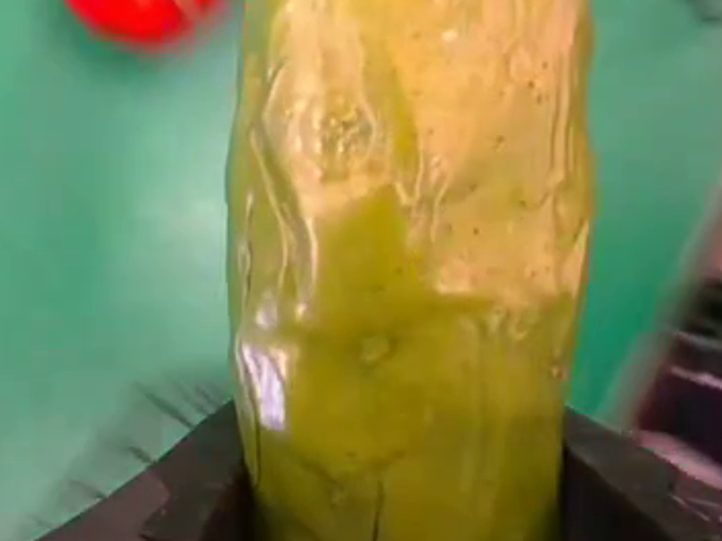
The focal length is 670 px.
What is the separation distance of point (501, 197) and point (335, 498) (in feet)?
0.118

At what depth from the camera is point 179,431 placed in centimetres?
31.4

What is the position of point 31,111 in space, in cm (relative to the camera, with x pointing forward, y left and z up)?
(28.1, 14.2, 6.8)

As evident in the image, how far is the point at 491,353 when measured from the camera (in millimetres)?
69

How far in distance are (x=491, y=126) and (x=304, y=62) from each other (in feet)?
0.066

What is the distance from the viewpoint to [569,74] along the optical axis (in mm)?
73

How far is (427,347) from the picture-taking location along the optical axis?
0.221 ft

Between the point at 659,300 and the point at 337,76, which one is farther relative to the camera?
the point at 659,300

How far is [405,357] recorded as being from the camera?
6.7 centimetres

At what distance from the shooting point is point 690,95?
0.448 meters

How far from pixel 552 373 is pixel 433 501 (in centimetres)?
1.9

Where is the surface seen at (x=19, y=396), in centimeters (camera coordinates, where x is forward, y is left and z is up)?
(28.4, 15.1, -5.6)

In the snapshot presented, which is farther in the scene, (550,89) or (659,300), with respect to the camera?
(659,300)

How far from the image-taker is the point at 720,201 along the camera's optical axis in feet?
1.514

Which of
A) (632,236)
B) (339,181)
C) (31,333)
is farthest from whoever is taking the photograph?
(632,236)

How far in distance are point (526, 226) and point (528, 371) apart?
15mm

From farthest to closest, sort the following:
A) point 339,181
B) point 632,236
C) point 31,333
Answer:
point 632,236, point 31,333, point 339,181

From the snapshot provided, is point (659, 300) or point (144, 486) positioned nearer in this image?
point (144, 486)

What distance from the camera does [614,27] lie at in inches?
16.51

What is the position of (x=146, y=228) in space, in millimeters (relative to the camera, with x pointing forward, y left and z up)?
(303, 99, 19)

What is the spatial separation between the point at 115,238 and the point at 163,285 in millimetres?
30

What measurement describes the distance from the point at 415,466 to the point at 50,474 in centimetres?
27.6

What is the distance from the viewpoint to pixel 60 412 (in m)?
0.291
